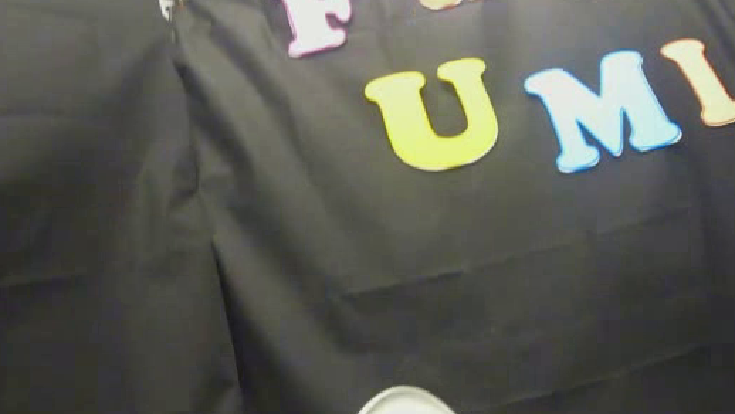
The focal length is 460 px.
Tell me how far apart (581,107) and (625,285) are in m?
0.524

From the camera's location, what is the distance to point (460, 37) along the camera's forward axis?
1250 mm

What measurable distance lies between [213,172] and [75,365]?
0.689 meters

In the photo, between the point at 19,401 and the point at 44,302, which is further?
the point at 44,302

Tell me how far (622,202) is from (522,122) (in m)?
0.340

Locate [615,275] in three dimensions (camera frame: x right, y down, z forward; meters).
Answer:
(0.611, 0.169, 1.014)

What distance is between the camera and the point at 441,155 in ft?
3.875

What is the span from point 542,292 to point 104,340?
975 mm

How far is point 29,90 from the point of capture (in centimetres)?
79.7

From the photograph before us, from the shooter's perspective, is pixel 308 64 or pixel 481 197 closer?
pixel 481 197

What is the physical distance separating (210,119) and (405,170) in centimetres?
56.1

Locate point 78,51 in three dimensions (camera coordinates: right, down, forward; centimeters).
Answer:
(-71.8, -49.3, 98.1)

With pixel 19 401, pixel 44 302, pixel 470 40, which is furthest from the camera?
pixel 470 40

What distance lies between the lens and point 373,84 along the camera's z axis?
1.260 meters

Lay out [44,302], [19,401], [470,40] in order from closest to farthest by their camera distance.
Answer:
1. [19,401]
2. [44,302]
3. [470,40]

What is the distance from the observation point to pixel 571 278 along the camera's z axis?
104.2 cm

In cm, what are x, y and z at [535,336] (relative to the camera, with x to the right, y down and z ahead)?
(41.4, 34.1, 103.1)

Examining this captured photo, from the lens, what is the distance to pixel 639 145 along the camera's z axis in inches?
41.52

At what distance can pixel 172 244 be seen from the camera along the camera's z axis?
1.016 m

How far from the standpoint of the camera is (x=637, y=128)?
106.2 cm

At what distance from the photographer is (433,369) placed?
1061mm

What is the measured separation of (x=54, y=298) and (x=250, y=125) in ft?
2.413
